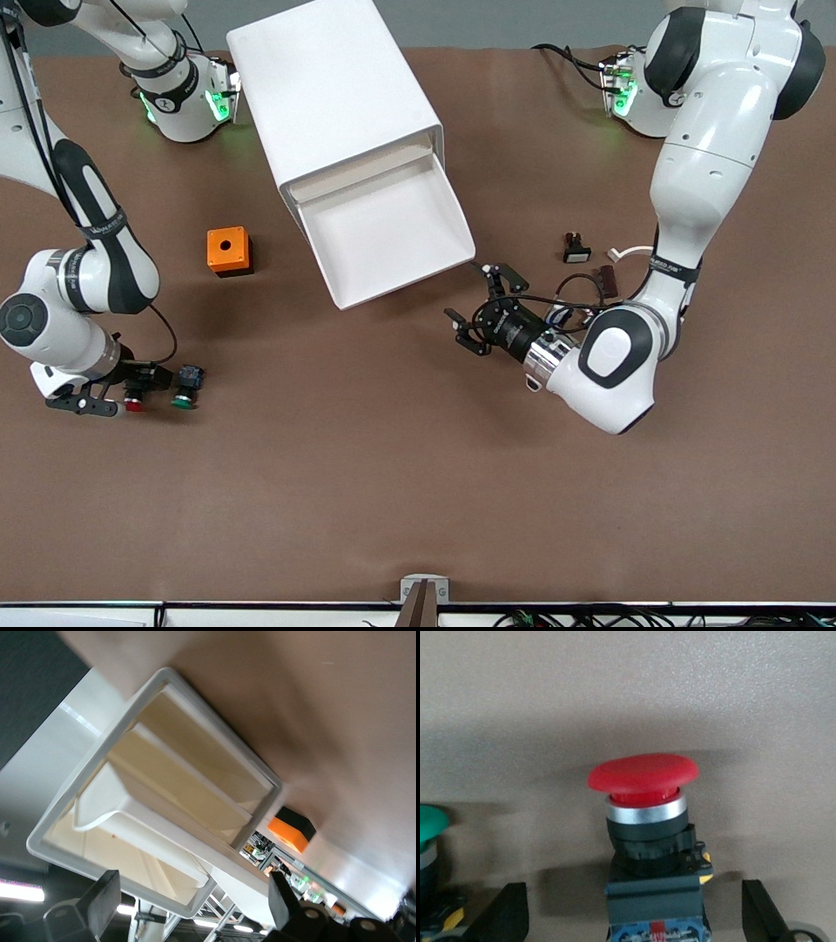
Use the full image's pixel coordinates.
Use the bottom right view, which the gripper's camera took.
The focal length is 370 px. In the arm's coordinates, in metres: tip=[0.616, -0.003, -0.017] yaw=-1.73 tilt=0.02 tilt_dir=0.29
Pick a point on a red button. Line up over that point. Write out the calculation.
Red button: pixel (645, 774)
Spot straight below the gripper: (634, 887)
Gap right in the picture ~ 0.007 m
Gap up in the picture ~ 0.056 m
Picture right, in the arm's axes = (cos(yaw), sin(yaw)) = (cos(-1.73), sin(-1.73)) = (-0.159, -0.987)
Picture up, in the arm's axes = (-sin(yaw), cos(yaw)) = (0.987, -0.159)
Move = gap right * picture right + gap up * picture up = 0.007 * (-0.159, -0.987) + 0.056 * (0.987, -0.159) = (0.054, -0.016) m
Target = tip + move = (0.616, -0.003) + (0.054, -0.016) = (0.670, -0.019) m
Distance to move = sqrt(0.054**2 + (-0.016)**2) = 0.056 m
Lined up before the move (within 0.02 m)? 0.056 >= 0.02, so no
